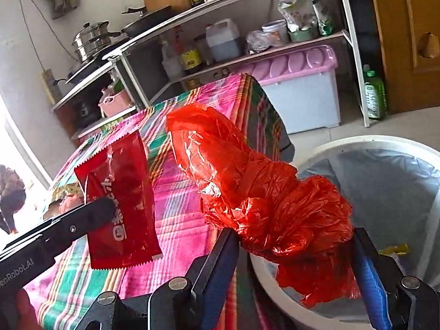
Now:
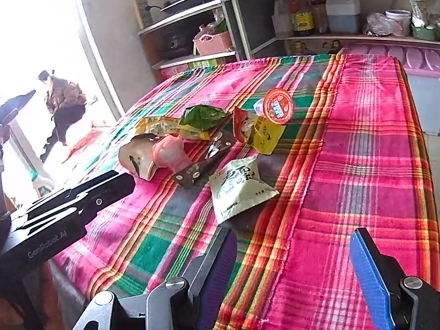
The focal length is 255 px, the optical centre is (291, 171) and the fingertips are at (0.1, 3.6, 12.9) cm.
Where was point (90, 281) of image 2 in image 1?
[38, 312]
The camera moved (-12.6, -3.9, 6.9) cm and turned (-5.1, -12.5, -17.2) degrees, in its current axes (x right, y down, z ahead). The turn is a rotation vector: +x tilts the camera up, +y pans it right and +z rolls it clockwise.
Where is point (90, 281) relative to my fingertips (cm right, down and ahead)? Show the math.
Match in image 1: (38, 312)
Lens distortion: large, but it mostly cancels out here
With the camera's turn undone = (38, 312) rotated by (5.1, 12.5, 17.2) degrees = (115, 206)
Parallax in y = 206 − 281 = -75 px
Pixels from centre = 206 − 171 = 35 px
Depth = (focal length × move down − pixels from centre × move ahead) ÷ parallax = (255 × (-3.9) − 35 × 6.9) ÷ (-75) = (-994.5 − 241.5) ÷ (-75) = -1236 ÷ (-75) = 16.5 cm
Right of the camera ≈ -18.8 cm
Down from the camera ≈ 10.4 cm
From the fingertips = (right, down, depth) − fingertips = (-18.8, 10.4, 16.5) − (0.1, 3.6, 12.9) = (-18.9, 6.8, 3.6) cm
Between the fingers? no
